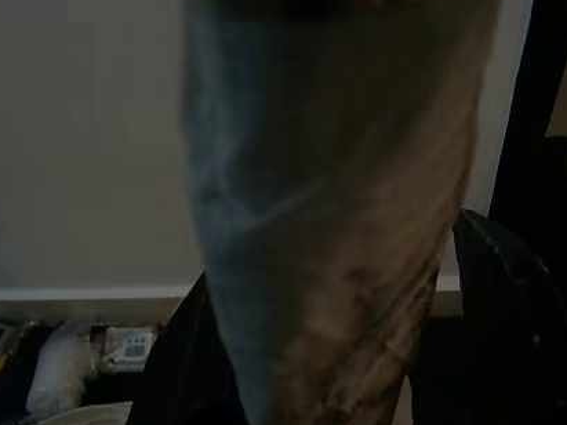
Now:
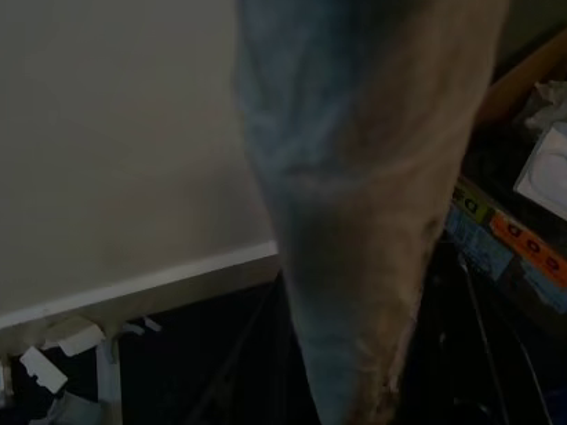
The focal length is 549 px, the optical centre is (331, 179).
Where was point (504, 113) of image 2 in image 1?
out of view
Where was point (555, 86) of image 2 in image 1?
out of view
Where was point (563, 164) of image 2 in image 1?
out of view
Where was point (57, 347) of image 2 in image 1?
hidden
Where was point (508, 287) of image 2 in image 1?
out of view
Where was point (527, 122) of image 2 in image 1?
out of view
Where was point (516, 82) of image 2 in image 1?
out of view
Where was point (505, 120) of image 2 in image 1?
out of view
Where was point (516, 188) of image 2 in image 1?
out of view
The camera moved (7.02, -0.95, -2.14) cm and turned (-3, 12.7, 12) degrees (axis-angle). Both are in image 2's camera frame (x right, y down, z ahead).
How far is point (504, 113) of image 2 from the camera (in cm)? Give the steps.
Same point in image 1: out of view, so can't triangulate
Depth by eye ≈ 76.5 cm
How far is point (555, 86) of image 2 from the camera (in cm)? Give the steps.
Same point in image 1: out of view, so can't triangulate
Depth by eye ≈ 76.3 cm
